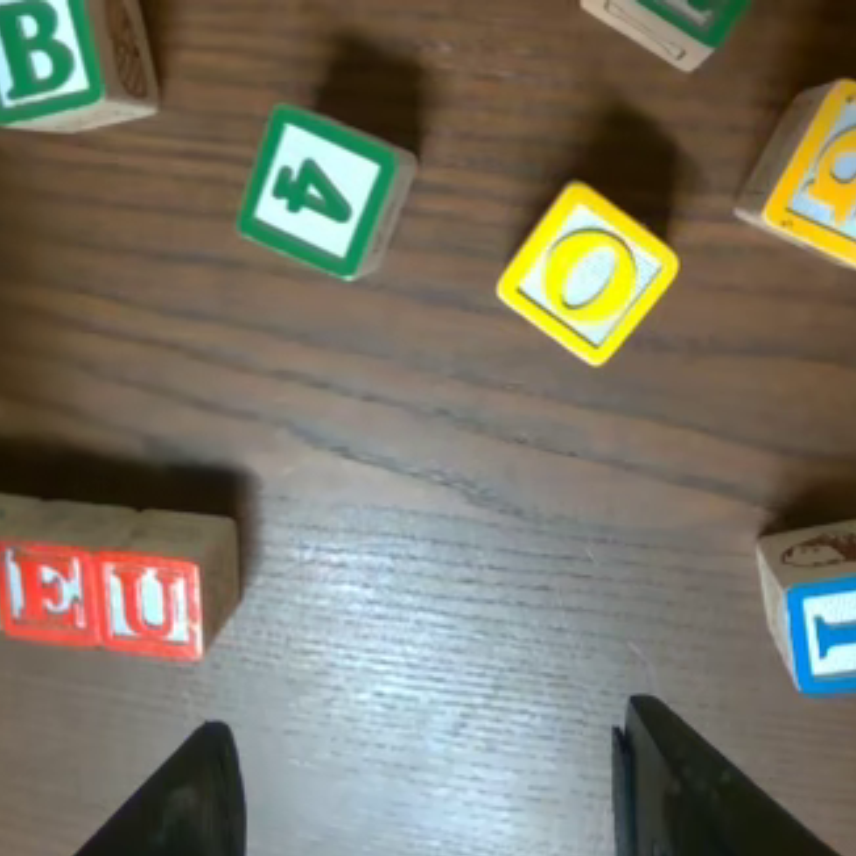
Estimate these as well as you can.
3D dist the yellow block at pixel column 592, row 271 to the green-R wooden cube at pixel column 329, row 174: 6.1 cm
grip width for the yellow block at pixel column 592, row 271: 3.0 cm
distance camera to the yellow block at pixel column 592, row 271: 18.4 cm
